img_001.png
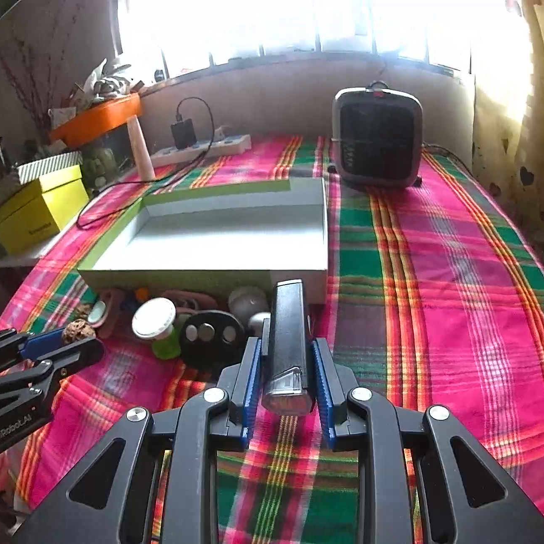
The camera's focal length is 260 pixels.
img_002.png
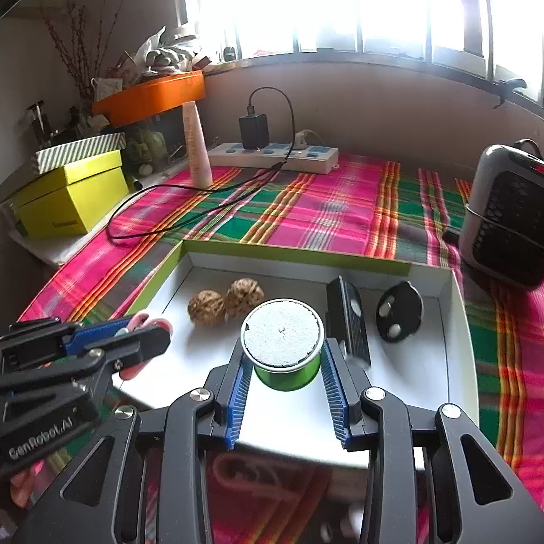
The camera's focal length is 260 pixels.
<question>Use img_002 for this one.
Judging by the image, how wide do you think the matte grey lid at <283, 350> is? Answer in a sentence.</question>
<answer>I'd put it at 1.2 in.</answer>
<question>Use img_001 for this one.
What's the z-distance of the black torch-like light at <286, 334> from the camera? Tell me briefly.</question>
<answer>4.4 in from the camera.</answer>
